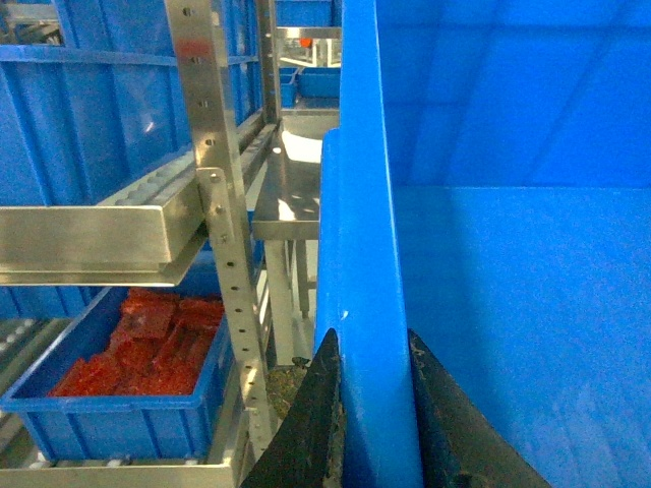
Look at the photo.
The distance between the camera and pixel (231,214) comes out to 60 cm.
The depth of pixel (447,306) is 27 cm.
Along the camera's viewing axis, pixel (181,408) is 72 cm out.
A string stretched from pixel (584,386) to pixel (231,214) would measure 48 cm.
Pixel (584,386) appears at a camera distance of 24 cm.
Between pixel (477,302) and pixel (75,436), the one lying at greater depth is pixel (75,436).
The range from the camera to pixel (122,71) is 53 cm.
